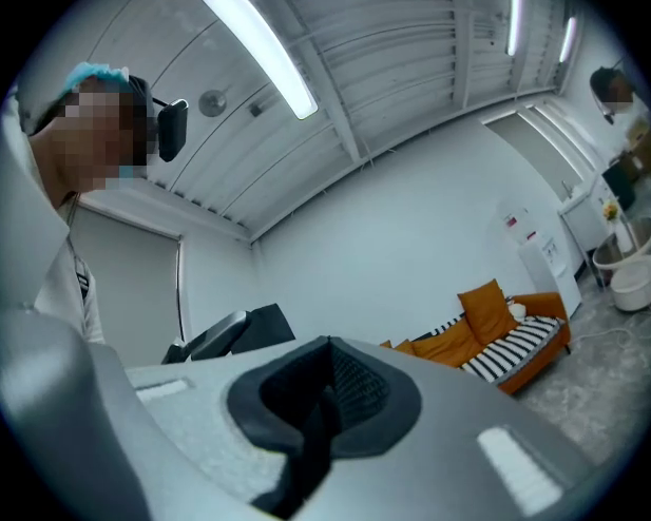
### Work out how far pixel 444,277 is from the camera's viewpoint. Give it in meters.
1.371 m from the camera.

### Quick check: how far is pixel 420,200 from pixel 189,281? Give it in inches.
Around 105.3 in.

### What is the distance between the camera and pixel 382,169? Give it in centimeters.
The depth is 192.6 cm.

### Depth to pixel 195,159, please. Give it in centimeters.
The camera is 122.8 cm from pixel 195,159.

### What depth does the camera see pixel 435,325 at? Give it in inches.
I'd estimate 51.7 in.

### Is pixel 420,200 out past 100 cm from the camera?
yep

